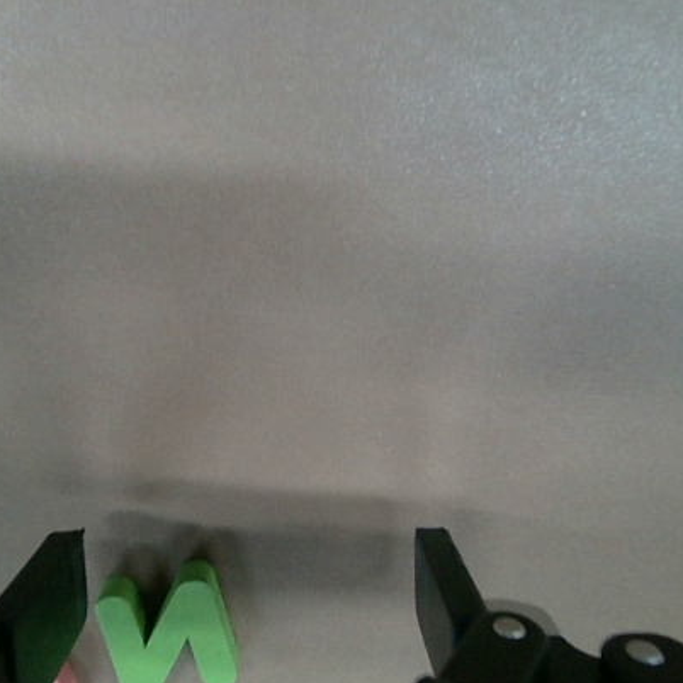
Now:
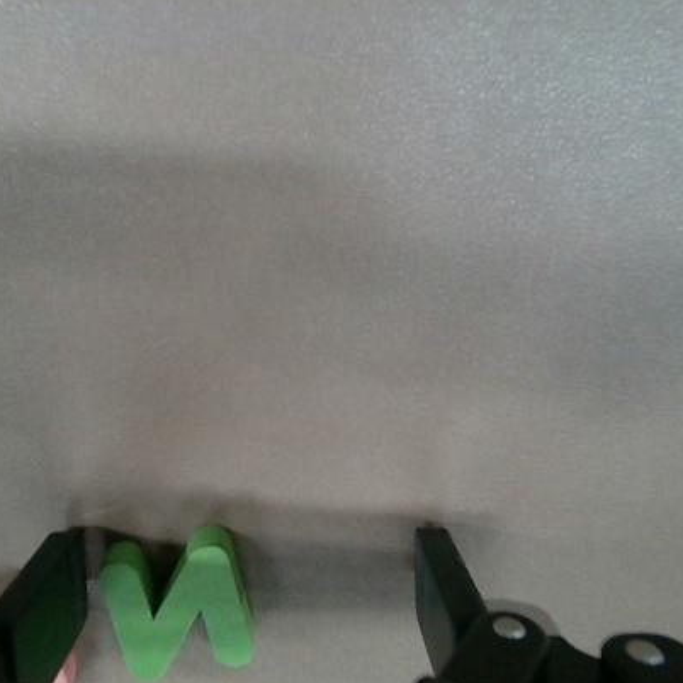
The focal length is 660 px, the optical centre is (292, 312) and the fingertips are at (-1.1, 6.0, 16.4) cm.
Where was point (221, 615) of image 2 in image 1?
[207, 643]
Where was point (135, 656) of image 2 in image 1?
[129, 681]
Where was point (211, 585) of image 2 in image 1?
[197, 614]
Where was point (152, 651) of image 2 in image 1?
[144, 676]
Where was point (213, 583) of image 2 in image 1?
[199, 613]
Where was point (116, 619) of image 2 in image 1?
[111, 647]
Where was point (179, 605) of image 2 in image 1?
[168, 634]
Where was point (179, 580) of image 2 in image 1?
[168, 610]
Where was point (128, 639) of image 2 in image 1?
[122, 666]
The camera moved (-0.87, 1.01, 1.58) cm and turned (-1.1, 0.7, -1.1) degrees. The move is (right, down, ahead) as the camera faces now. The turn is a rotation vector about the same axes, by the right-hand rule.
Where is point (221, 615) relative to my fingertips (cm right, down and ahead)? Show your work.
In image 1: (207, 643)
Lens distortion: small
Without the rotation = (207, 643) rotated by (1.1, -0.7, 1.1) degrees = (193, 626)
Disparity in x = 193 - 221 = -28 px
Pixels from centre = 193 - 292 = -99 px
Depth = (focal length * move right - pixels from centre * move ahead) / disparity = (660 * (-0.87) - (-99) * 1.58) / (-28) = (-574.2 - (-156.42)) / (-28) = -417.78 / (-28) = 14.9 cm
Right of the camera = (x - centre x) * depth / focal length = (221 - 292) * 14.9 / 660 = -1.6 cm
Down from the camera = (y - centre y) * depth / focal length = (615 - 312) * 14.9 / 660 = 6.8 cm
Offset = (right, down, depth) - fingertips = (-1.6, 6.8, 14.9) - (-1.1, 6.0, 16.4) = (-0.5, 0.8, -1.5) cm
Between the fingers? yes
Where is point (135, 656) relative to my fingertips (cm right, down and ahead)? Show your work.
In image 1: (129, 681)
Lens distortion: small
Without the rotation = (129, 681) rotated by (1.1, -0.7, 1.1) degrees = (115, 662)
Disparity in x = 115 - 135 = -20 px
Pixels from centre = 115 - 292 = -177 px
Depth = (focal length * move right - pixels from centre * move ahead) / disparity = (660 * (-0.87) - (-177) * 1.58) / (-20) = (-574.2 - (-279.66)) / (-20) = -294.54 / (-20) = 14.7 cm
Right of the camera = (x - centre x) * depth / focal length = (135 - 292) * 14.7 / 660 = -3.5 cm
Down from the camera = (y - centre y) * depth / focal length = (656 - 312) * 14.7 / 660 = 7.7 cm
Offset = (right, down, depth) - fingertips = (-3.5, 7.7, 14.7) - (-1.1, 6.0, 16.4) = (-2.4, 1.7, -1.7) cm
Between the fingers? maybe
